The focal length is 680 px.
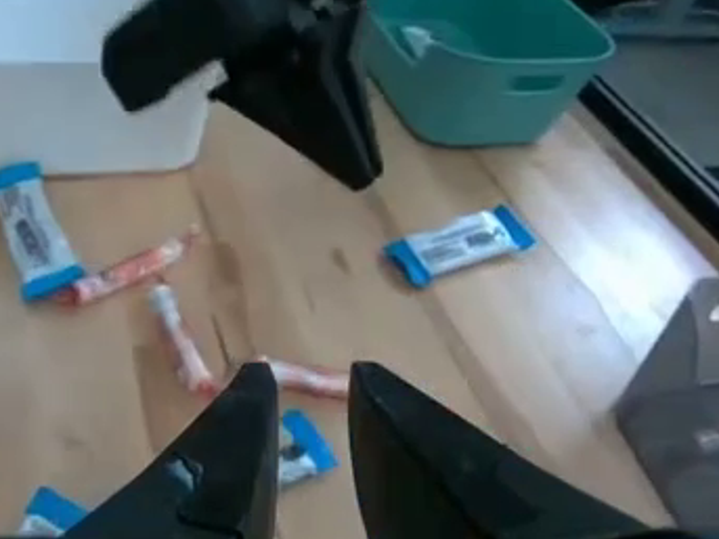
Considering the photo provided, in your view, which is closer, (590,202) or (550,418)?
(550,418)

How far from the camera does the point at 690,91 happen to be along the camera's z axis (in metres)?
2.688

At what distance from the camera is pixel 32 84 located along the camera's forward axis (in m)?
0.339

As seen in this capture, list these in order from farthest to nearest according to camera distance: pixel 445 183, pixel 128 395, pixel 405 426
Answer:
pixel 445 183, pixel 128 395, pixel 405 426

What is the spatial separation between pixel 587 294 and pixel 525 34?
0.250m

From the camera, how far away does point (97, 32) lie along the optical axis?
1.515 feet

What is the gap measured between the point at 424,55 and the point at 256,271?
19.4 cm

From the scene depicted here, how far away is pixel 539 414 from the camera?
0.360m

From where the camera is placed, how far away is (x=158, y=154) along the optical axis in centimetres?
40.3

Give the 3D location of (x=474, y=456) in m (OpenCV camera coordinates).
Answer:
(0.012, 0.020, 0.076)

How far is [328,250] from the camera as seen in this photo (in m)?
0.407

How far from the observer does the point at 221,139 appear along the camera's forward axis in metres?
0.458

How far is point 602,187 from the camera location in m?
0.523

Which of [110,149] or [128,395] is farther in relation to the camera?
[110,149]

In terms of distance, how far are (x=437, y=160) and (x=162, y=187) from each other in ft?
0.648

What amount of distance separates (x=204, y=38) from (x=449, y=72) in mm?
277

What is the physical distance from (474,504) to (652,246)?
46.0 centimetres

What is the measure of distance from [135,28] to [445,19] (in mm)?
470

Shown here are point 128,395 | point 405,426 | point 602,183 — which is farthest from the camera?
point 602,183

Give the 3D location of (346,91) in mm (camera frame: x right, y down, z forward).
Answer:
(-6, -74, 290)

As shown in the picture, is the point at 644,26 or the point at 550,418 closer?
the point at 550,418

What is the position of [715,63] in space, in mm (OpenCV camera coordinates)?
(1393, -811, 2920)

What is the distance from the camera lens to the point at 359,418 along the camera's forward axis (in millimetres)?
99
